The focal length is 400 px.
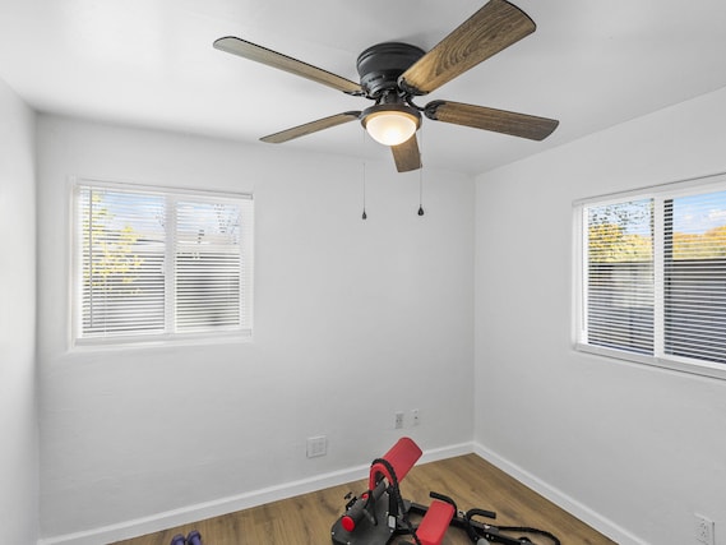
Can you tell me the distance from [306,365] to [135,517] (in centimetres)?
134

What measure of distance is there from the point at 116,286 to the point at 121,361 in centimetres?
45

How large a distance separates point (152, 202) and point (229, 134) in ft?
2.11

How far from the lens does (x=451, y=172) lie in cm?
344

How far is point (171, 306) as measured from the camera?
8.52ft

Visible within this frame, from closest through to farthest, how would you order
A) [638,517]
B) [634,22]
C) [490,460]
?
[634,22] < [638,517] < [490,460]

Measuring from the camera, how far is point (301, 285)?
2.91 metres

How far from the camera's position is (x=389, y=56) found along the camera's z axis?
1.49 meters

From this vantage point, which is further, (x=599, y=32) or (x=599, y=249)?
(x=599, y=249)

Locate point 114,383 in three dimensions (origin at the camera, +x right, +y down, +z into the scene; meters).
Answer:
(-1.48, 0.66, 2.43)

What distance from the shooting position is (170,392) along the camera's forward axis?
2.56 meters

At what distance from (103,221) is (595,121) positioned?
2.97 m

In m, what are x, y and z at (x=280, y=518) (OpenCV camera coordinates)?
(-0.53, 1.58, 2.58)

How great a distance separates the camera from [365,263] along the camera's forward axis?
123 inches

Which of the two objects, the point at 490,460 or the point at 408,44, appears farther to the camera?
the point at 490,460

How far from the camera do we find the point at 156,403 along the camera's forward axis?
2523 millimetres

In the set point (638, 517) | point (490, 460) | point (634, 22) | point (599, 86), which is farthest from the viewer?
point (490, 460)

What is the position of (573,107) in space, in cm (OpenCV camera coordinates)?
(113, -88, 209)

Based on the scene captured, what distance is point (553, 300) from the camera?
2.78 meters

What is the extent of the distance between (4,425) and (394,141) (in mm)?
2198

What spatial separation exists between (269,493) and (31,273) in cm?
198

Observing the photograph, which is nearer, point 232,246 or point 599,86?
point 599,86

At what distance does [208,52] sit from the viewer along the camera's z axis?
162 cm
